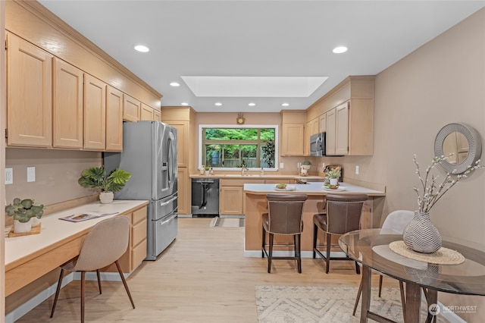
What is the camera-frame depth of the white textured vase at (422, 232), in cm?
154.1
